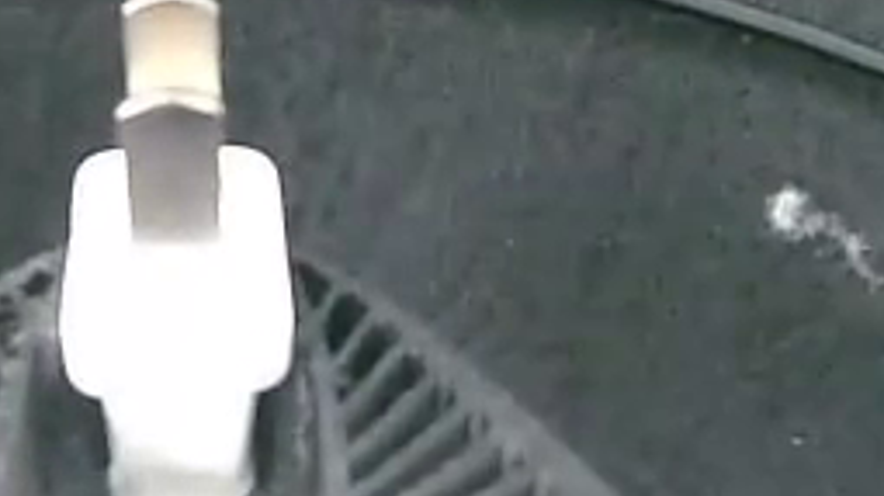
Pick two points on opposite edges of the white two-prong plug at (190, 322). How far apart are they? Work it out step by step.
True size: about 1.7 cm
Edge pixels: (60, 322), (292, 322)
Apparent size = 292 - 60 = 232 px
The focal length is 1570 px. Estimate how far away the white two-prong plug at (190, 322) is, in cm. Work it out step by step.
Distance from the camera = focal length * true size / apparent size = 1570 * 1.7 / 232 = 11.5 cm
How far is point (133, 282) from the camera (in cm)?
11.5
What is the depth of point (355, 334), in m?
0.116
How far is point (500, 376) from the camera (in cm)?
18.7
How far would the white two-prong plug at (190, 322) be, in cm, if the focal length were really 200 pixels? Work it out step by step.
Distance from the camera = focal length * true size / apparent size = 200 * 1.7 / 232 = 1.5 cm
